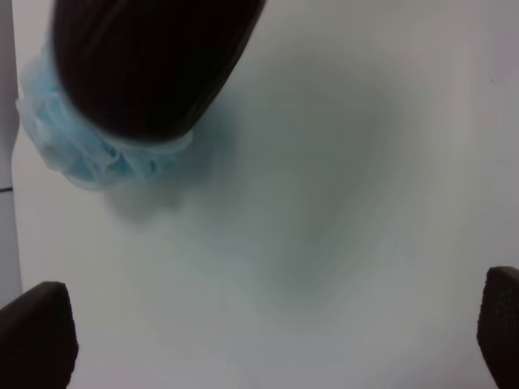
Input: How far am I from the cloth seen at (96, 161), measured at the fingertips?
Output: 26.5 centimetres
